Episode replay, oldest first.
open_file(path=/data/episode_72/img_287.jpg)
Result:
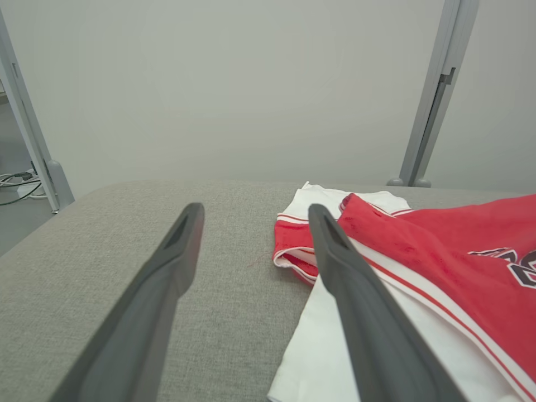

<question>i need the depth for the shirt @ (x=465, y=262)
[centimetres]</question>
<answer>23.1 cm</answer>
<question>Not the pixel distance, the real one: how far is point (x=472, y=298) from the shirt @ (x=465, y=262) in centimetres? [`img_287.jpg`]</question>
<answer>5.1 cm</answer>
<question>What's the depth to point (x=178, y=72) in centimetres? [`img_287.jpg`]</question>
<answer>63.5 cm</answer>
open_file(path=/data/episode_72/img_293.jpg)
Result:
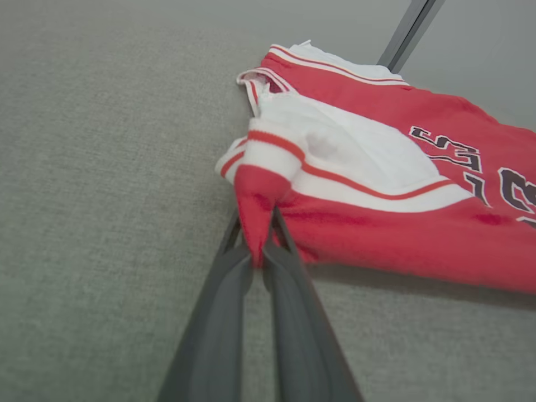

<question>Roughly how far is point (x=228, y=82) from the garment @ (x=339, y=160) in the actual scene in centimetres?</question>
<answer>13.2 cm</answer>
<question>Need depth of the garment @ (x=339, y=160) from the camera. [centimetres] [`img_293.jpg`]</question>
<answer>15.8 cm</answer>
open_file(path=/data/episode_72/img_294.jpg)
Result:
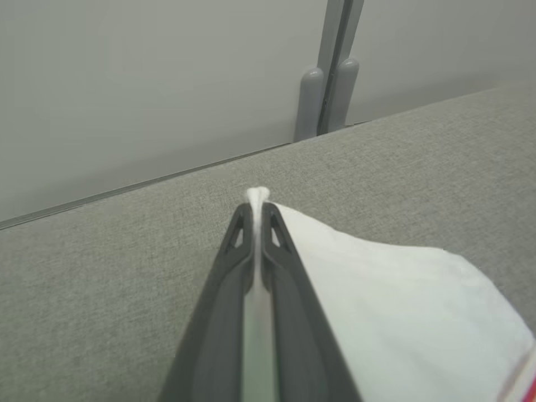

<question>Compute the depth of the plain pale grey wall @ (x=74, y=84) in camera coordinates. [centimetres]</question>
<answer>32.3 cm</answer>
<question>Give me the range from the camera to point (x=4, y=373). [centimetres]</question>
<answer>12.6 cm</answer>
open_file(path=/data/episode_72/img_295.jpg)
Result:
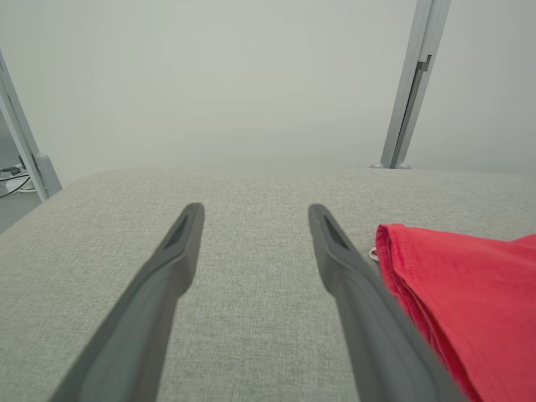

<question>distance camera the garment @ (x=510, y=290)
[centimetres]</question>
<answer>18.7 cm</answer>
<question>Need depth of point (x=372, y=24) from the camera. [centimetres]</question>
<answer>56.4 cm</answer>
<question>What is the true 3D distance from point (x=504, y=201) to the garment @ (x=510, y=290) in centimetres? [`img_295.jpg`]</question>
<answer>20.6 cm</answer>
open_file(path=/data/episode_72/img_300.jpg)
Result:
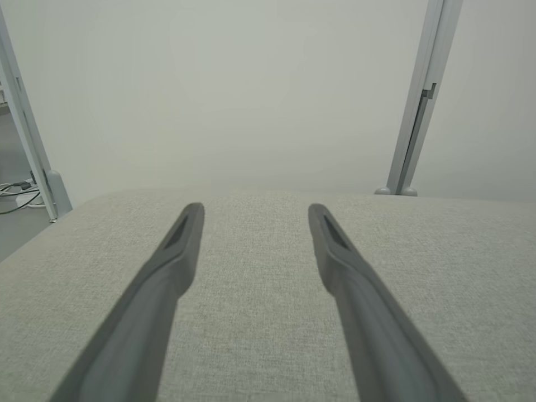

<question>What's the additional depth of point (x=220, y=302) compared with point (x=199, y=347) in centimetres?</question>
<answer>3.6 cm</answer>
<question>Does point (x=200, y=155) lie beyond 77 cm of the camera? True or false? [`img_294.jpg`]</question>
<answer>False</answer>
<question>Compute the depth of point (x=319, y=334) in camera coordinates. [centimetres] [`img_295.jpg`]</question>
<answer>19.2 cm</answer>
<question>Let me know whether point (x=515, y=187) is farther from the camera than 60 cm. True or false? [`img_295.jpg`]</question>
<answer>False</answer>
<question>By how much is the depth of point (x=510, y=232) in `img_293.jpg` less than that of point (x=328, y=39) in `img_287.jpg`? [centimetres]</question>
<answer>40.4 cm</answer>
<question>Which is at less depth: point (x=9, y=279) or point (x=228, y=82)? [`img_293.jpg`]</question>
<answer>Point (x=9, y=279)</answer>
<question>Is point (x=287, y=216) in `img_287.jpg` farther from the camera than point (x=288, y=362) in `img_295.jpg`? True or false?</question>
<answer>True</answer>
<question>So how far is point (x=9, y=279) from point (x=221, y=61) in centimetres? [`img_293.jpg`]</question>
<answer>23.2 cm</answer>
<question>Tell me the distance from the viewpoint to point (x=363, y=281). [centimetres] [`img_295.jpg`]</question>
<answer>7.1 cm</answer>
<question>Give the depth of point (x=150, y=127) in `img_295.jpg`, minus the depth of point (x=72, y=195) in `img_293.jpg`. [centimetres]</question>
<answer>60.2 cm</answer>
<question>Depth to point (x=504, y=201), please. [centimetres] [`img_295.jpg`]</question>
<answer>33.6 cm</answer>
